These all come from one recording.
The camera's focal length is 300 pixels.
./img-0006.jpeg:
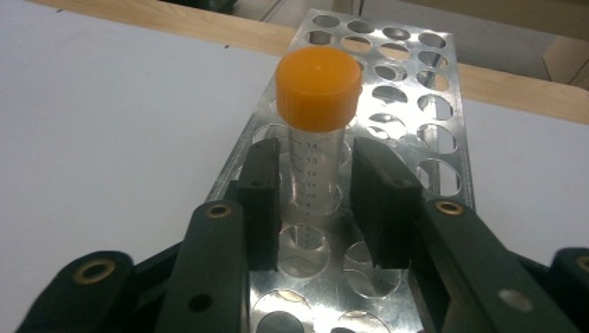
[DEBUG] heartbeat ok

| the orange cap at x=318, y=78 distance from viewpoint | 63 mm |
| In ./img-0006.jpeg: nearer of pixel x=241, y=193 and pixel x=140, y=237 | pixel x=241, y=193 |
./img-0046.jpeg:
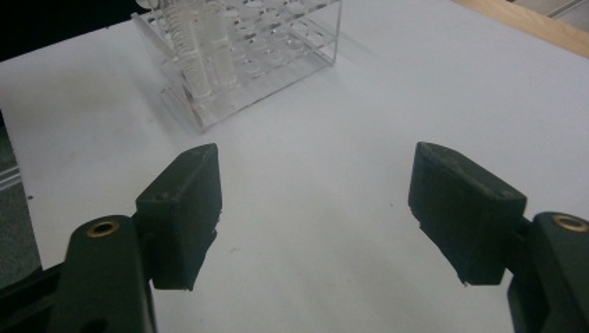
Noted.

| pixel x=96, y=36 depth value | 348 mm |
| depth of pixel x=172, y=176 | 79 mm |
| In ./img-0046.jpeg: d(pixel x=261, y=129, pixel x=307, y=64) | 94 mm |
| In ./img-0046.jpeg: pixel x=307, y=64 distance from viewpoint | 304 mm |
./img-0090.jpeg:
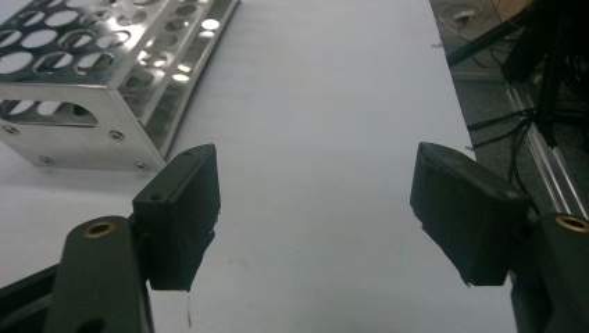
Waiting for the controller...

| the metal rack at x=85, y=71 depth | 153 mm |
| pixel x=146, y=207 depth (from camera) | 69 mm |
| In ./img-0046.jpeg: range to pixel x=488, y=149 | 242 mm |
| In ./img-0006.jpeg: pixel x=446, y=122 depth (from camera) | 146 mm |
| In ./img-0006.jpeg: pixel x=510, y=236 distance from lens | 196 mm |
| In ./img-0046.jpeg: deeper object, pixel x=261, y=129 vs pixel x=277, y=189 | pixel x=261, y=129 |
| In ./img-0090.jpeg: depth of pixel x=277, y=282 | 157 mm |
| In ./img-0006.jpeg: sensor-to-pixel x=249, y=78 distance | 278 mm |
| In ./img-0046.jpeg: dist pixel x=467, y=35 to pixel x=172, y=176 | 376 mm |
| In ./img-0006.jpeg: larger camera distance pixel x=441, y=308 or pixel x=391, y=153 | pixel x=391, y=153 |
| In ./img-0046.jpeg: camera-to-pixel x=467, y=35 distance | 338 mm |
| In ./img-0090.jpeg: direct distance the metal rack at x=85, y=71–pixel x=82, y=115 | 29 mm |
